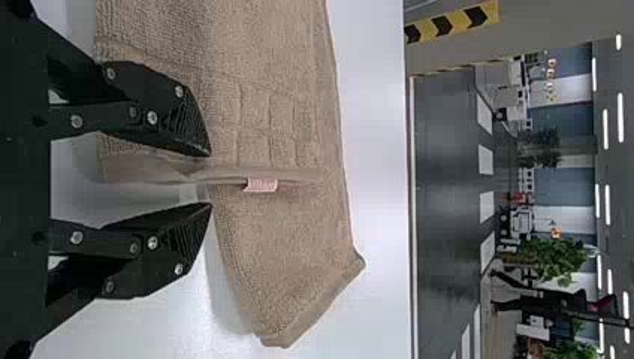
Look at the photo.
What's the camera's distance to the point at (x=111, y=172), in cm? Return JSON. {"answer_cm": 18.1}
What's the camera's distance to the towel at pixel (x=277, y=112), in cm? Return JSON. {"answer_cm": 25.9}
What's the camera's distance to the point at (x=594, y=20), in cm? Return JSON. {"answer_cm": 187.3}
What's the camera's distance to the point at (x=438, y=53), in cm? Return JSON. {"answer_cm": 231.3}
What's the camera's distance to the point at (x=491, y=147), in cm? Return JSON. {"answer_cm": 735.7}
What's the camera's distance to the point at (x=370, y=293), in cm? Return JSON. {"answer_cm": 41.3}
